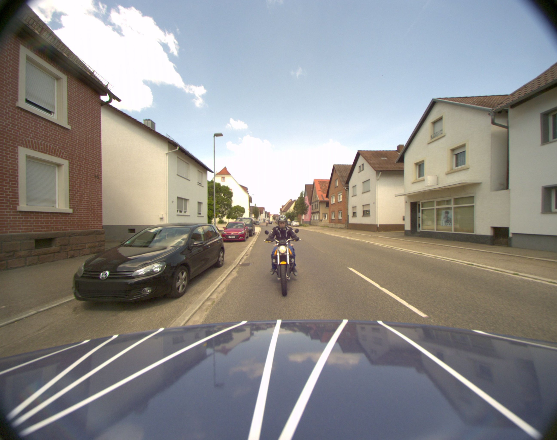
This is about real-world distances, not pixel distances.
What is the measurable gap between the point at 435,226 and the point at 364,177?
1153 cm

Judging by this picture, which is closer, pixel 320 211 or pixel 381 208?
pixel 381 208

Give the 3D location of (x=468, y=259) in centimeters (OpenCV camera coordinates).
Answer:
(715, 142, 741)

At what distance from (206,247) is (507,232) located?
41.6 ft

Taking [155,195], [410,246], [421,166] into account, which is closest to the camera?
[410,246]

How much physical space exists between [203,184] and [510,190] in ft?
69.9

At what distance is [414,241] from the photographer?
12.9m

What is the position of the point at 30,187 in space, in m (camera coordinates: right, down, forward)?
(-7.67, -1.09, 6.03)

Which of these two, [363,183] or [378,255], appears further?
[363,183]

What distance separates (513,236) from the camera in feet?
27.4

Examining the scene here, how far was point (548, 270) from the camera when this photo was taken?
5.72 meters

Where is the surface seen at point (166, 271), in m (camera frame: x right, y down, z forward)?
(-2.08, 0.90, 3.60)

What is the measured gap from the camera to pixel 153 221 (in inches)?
523

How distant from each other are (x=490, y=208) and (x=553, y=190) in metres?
2.22

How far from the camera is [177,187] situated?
14.7 m

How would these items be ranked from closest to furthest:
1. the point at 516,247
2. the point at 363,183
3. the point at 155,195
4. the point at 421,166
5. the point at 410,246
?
the point at 516,247 → the point at 410,246 → the point at 155,195 → the point at 421,166 → the point at 363,183

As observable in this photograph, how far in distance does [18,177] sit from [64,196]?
4.19ft

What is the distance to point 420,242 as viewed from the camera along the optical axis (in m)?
12.1

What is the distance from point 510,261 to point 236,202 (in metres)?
47.5

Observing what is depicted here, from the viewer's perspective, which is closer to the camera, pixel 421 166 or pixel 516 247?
pixel 516 247

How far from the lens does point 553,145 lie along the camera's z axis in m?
7.26

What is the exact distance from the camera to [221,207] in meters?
25.7

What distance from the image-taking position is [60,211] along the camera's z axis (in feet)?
22.1
